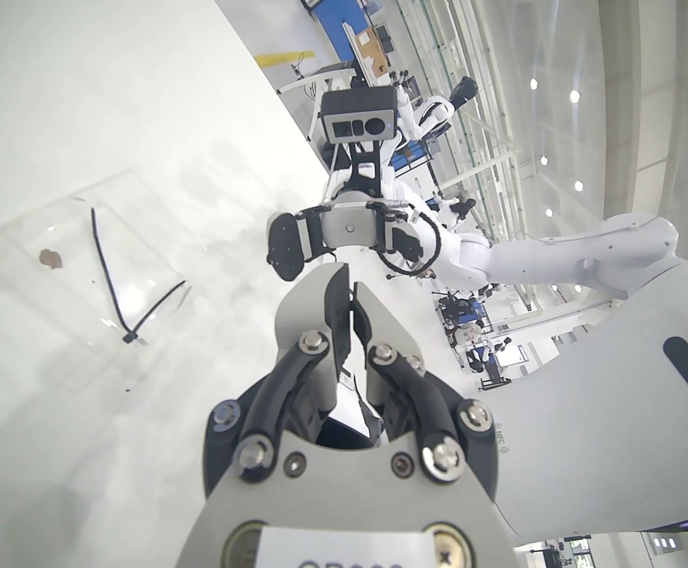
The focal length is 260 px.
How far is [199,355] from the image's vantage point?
21.6 cm

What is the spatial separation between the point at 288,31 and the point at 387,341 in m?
4.483

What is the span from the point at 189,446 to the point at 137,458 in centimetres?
3.5

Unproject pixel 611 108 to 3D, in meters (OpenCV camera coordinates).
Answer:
(3.797, -2.556, 3.301)

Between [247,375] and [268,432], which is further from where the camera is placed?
[247,375]

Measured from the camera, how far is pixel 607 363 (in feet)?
0.948

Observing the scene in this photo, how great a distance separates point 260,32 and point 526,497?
3.622 m

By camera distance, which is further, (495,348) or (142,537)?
(495,348)

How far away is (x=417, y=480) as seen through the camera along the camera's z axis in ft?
0.186

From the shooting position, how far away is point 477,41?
14.015 ft

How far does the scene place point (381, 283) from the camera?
9.410 feet

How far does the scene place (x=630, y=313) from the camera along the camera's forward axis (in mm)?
297

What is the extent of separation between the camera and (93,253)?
172 mm

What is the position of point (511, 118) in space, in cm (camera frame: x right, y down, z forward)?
(317.2, -326.2, 484.4)

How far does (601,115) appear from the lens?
349.6cm

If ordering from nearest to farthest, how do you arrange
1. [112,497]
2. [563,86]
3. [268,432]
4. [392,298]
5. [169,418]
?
[268,432] < [112,497] < [169,418] < [392,298] < [563,86]

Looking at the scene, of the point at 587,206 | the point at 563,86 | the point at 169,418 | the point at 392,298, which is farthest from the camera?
the point at 587,206

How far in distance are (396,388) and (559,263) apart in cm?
50.7

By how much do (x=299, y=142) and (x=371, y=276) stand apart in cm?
214.8

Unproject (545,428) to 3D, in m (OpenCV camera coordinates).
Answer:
(0.250, 0.186, 0.315)

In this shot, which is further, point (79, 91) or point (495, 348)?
point (495, 348)

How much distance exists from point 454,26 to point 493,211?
3.631 metres

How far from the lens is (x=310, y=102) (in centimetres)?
277.4
